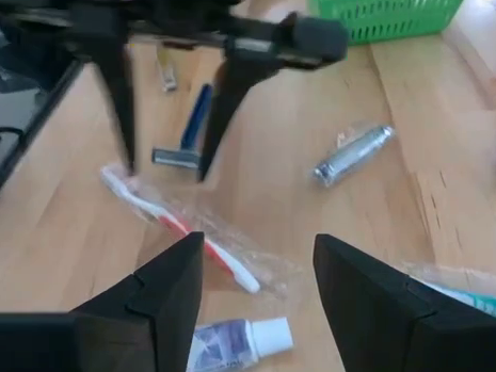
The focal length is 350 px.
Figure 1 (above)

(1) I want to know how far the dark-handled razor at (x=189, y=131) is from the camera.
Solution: 298 mm
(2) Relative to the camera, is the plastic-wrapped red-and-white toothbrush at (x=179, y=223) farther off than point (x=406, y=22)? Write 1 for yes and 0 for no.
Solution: 0
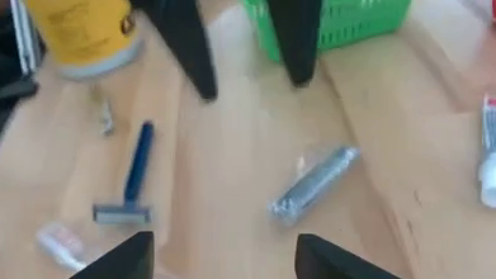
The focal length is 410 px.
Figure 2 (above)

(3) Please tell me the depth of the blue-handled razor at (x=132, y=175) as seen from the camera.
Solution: 310 mm
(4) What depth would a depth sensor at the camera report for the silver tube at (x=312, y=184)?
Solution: 273 mm
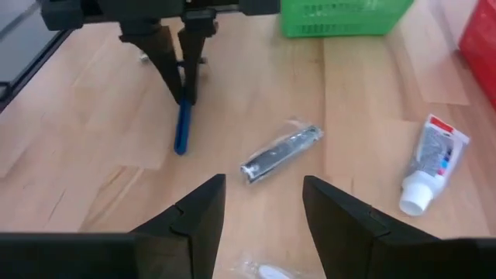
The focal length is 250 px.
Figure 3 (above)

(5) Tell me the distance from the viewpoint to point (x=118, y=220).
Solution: 191 mm
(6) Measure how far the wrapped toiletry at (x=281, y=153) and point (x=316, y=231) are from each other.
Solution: 119 mm
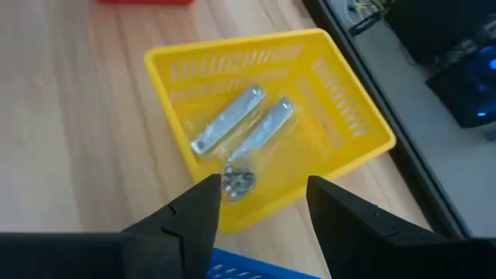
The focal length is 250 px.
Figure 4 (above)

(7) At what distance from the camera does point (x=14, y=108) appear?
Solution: 161 mm
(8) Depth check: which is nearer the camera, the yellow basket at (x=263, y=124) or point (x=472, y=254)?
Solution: point (x=472, y=254)
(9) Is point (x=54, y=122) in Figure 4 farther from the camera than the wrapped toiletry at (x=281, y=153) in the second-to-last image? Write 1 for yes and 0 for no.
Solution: 0
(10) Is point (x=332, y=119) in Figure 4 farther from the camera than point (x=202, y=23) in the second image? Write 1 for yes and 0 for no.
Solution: 1
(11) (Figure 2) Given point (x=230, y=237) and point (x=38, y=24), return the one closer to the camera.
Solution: point (x=230, y=237)
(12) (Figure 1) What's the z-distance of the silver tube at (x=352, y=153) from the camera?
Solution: 254 mm
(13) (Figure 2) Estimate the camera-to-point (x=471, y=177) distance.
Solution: 269 mm
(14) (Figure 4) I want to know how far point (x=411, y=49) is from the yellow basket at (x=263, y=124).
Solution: 2377 mm
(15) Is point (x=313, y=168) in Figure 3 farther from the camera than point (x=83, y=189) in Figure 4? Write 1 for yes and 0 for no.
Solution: 1
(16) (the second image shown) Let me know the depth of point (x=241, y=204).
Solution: 281 mm
